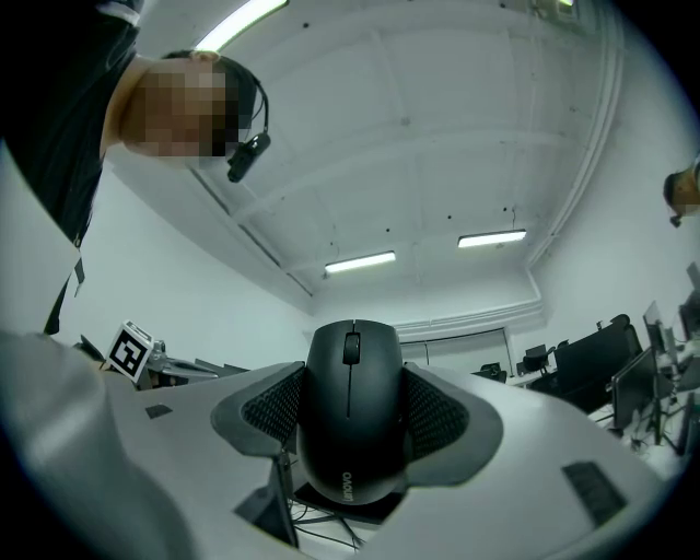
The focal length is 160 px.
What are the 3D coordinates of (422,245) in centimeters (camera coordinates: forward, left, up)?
(310.7, -137.1, 69.1)

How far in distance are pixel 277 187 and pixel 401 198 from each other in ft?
6.114

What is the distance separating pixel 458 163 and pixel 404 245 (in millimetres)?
1688

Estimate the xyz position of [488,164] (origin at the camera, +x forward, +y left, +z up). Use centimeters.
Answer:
(169.1, -193.3, 166.2)

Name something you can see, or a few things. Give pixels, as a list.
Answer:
- black mouse [352, 406]

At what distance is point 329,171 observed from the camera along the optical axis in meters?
1.881

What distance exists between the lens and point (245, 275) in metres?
2.587

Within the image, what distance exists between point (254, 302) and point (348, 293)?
2.227m

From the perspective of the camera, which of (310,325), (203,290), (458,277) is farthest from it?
(310,325)

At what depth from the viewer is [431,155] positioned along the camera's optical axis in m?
1.765

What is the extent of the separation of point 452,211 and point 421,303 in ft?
6.340

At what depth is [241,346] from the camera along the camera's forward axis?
212.5 centimetres

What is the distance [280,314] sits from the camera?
3181 mm

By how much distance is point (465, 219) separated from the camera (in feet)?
8.250

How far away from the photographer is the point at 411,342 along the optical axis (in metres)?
3.590

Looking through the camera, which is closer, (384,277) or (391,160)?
(391,160)

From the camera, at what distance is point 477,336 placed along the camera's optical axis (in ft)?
10.175

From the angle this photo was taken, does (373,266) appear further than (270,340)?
Yes
